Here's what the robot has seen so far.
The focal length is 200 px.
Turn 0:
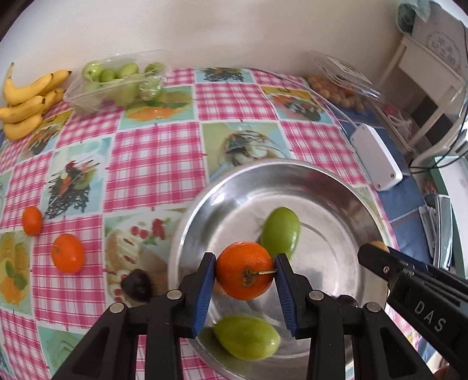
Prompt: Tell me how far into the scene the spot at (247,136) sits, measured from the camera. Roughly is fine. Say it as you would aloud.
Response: Ten inches.

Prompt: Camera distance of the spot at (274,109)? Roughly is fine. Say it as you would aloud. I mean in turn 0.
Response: Twelve inches.

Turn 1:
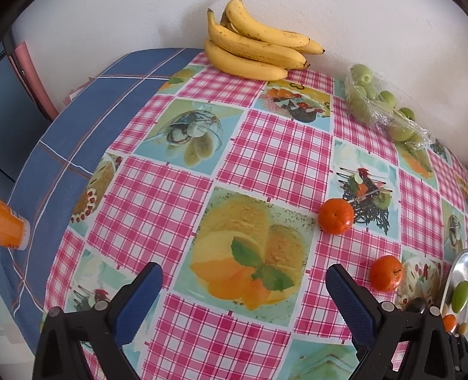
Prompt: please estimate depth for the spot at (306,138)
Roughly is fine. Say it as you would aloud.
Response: Ten inches.

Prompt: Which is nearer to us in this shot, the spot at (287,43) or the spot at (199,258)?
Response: The spot at (199,258).

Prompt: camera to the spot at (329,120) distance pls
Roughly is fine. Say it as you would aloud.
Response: Ten inches.

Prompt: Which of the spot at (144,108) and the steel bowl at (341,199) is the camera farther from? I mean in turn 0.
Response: The spot at (144,108).

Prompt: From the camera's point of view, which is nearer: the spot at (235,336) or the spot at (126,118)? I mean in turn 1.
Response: The spot at (235,336).

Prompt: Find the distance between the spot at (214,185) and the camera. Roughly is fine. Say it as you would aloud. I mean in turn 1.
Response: Eight inches.

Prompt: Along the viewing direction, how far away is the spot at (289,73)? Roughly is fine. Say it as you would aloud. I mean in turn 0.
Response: Sixteen inches.

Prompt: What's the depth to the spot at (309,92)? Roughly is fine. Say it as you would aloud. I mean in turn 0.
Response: Fifteen inches.

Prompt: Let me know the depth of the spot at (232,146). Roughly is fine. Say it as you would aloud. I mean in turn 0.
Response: Ten inches.

